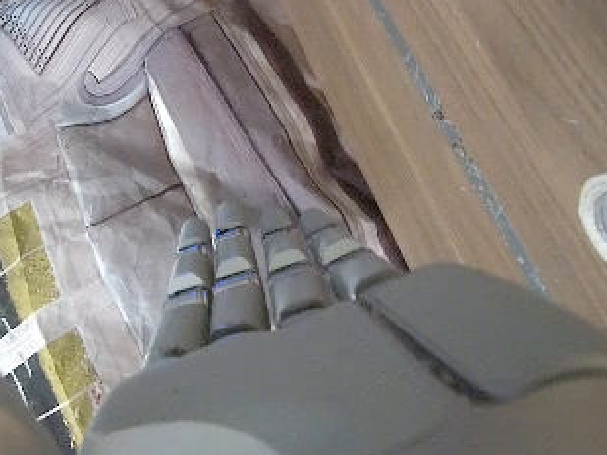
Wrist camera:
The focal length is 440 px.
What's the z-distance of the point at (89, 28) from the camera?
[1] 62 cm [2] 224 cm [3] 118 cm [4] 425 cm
1
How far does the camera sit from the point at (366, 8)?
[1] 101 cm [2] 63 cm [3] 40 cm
3
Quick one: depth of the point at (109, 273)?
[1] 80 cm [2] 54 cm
2
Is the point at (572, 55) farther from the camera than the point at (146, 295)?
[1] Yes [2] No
2
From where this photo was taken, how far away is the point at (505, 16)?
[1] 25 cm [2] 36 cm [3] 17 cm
1
